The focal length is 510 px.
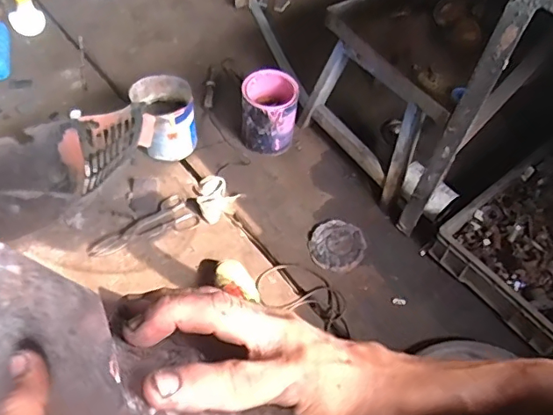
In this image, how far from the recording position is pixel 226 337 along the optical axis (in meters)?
0.259

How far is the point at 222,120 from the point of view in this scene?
5.180ft

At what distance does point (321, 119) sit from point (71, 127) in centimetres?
68.9

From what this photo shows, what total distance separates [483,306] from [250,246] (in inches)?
23.83

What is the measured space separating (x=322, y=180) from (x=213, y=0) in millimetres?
890

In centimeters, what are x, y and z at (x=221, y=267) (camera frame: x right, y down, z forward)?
(-13.7, 15.0, 127.7)

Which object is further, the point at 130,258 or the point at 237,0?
the point at 237,0

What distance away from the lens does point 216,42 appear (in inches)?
69.73

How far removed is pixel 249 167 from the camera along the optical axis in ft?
4.901

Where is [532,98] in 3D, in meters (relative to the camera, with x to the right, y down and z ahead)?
(0.720, -0.305, 1.444)

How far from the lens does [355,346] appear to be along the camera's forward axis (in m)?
0.325

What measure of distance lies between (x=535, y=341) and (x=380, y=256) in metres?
0.415

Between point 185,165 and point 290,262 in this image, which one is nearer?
point 290,262

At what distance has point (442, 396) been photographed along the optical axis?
31.8 cm

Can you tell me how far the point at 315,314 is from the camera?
1.256 meters

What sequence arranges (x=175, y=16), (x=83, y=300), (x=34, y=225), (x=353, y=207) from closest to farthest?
1. (x=83, y=300)
2. (x=34, y=225)
3. (x=353, y=207)
4. (x=175, y=16)

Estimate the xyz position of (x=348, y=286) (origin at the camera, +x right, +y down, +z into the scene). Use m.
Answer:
(0.183, 0.199, 1.300)

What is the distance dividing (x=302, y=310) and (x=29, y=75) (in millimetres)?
1208

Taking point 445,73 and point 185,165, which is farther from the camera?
point 185,165

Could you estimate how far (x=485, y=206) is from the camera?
1.358 m

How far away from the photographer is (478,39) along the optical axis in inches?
48.55

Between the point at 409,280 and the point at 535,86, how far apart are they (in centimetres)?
64.9

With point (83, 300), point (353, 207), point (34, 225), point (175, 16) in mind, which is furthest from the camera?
point (175, 16)
